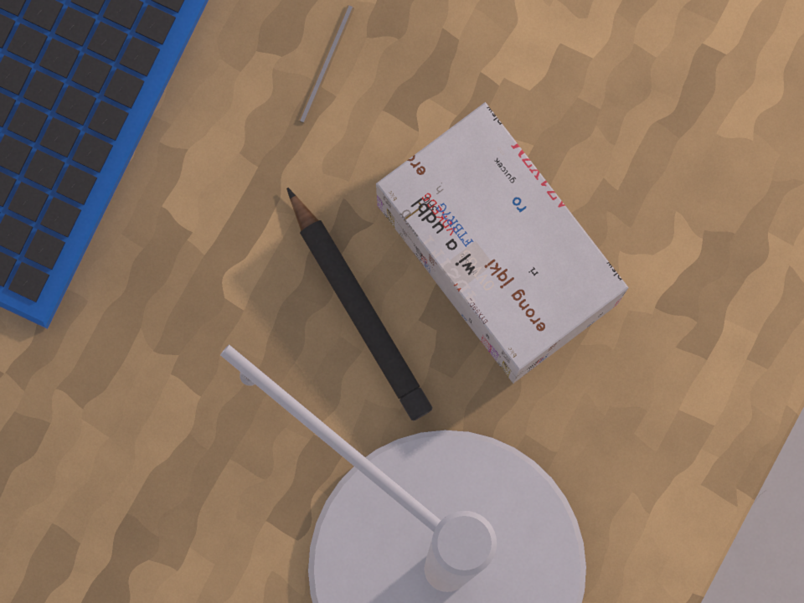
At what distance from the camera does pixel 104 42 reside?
144.9 cm

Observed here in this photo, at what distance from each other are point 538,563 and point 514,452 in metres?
0.059

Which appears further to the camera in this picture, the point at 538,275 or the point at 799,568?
the point at 799,568

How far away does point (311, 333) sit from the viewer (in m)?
1.448

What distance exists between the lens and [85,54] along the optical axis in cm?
144.8

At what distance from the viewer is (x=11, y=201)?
56.65 inches

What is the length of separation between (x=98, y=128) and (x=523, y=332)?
0.837 feet

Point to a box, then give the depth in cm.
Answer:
(499, 242), 137.8 cm

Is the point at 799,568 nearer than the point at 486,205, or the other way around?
the point at 486,205

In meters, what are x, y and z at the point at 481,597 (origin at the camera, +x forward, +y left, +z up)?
(1.417, -0.041, -0.153)

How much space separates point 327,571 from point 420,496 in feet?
0.203

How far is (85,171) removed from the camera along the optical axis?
144.4 cm

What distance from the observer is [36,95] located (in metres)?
1.446

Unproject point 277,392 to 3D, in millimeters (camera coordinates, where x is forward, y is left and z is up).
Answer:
(1035, 47, -34)

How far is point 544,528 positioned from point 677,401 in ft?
0.323

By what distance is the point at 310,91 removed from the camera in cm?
146.3

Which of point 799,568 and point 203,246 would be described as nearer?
point 203,246

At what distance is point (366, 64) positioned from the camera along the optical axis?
4.806 feet
